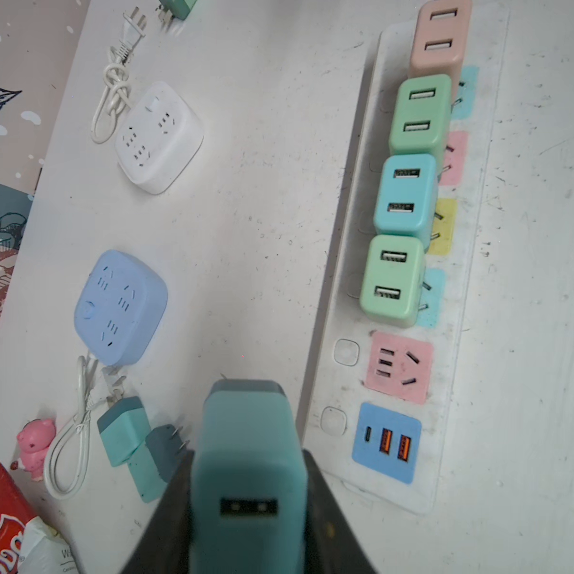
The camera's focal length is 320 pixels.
If the teal plug at (249, 475) and the white socket block at (160, 132) traded places in a tray, with the white socket block at (160, 132) moving to where the teal plug at (249, 475) is, which way in the image would the white socket block at (160, 132) move, left or right? Answer: Right
Put a dot at the midpoint of the teal plug at (249, 475) and the white socket block at (160, 132): is the teal plug at (249, 475) to the dot's right or left? Answer: Right
With two side-by-side cameras at this spot, which would have the smaller pixel offset between views: the power strip at (354, 337) or the teal plug at (249, 475)? Answer: The power strip
With depth measured from the camera, does `depth(the teal plug at (249, 475)) < depth(the power strip at (354, 337))` hold? Answer: Yes
Should a centred tool travel towards or away from the left side of the frame to grab the blue cube socket at (405, 206)? Answer: Away from
